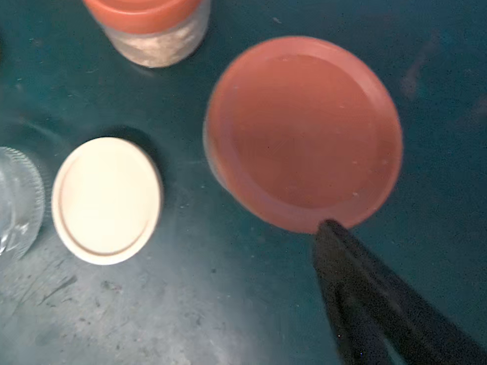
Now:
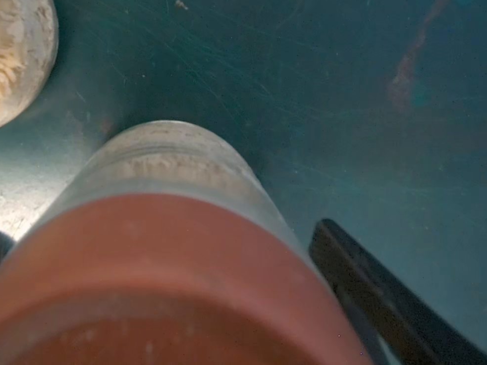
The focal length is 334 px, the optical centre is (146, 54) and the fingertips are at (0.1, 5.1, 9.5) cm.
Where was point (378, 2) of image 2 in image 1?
[394, 35]
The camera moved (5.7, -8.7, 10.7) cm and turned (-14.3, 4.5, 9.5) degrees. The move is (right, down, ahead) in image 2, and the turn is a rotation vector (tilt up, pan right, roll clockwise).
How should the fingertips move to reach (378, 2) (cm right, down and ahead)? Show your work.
Match in image 1: (394, 35)
Lens distortion: small
With the camera's turn undone = (394, 35) rotated by (14.3, -4.5, -9.5) degrees = (356, -88)
Parallax in y = -88 - 2 = -90 px
Pixels from centre = -88 - 54 = -142 px
Depth = (focal length * move down - pixels from centre * move ahead) / parallax = (334 * (-8.7) - (-142) * 10.7) / (-90) = (-2905.8 - (-1519.4)) / (-90) = -1386.4 / (-90) = 15.4 cm
Right of the camera: about 10.7 cm
Down from the camera: about -2.2 cm
From the fingertips = (right, down, depth) - fingertips = (10.7, -2.2, 15.4) - (0.1, 5.1, 9.5) = (10.6, -7.3, 5.9) cm
Between the fingers? no
